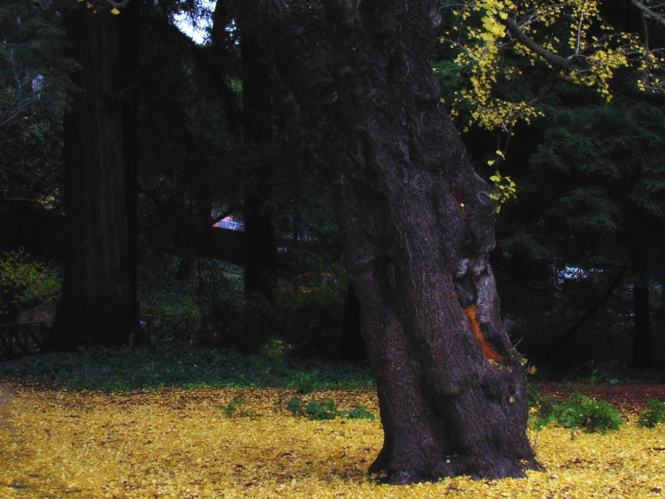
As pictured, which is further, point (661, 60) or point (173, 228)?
point (173, 228)

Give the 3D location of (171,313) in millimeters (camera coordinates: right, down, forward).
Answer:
(-3185, 1256, 18383)

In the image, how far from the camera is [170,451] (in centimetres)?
686

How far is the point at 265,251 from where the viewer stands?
15.3 m

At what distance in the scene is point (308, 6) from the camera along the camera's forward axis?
19.6ft

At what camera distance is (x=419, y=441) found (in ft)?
18.7

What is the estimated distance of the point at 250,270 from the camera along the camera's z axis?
1523 centimetres

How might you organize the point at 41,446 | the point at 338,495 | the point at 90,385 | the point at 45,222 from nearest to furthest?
1. the point at 338,495
2. the point at 41,446
3. the point at 90,385
4. the point at 45,222

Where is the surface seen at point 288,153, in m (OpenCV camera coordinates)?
(-0.64, -1.37, 13.23)

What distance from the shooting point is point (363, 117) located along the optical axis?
18.6 ft

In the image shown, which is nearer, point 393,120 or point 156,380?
point 393,120

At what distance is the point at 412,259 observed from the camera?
5.57 metres

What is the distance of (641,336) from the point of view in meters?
13.3

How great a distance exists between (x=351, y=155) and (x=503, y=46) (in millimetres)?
4069

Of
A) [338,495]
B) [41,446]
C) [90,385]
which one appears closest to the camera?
[338,495]

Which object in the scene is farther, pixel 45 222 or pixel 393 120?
pixel 45 222

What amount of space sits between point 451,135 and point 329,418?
3.44 meters

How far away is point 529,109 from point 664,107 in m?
3.12

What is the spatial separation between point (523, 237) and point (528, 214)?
27.9 inches

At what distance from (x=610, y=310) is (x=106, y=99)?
27.7ft

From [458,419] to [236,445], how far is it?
2112 millimetres

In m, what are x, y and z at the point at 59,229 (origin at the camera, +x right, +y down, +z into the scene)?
(-5.87, -0.45, 19.91)

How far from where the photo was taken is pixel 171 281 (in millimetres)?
24852
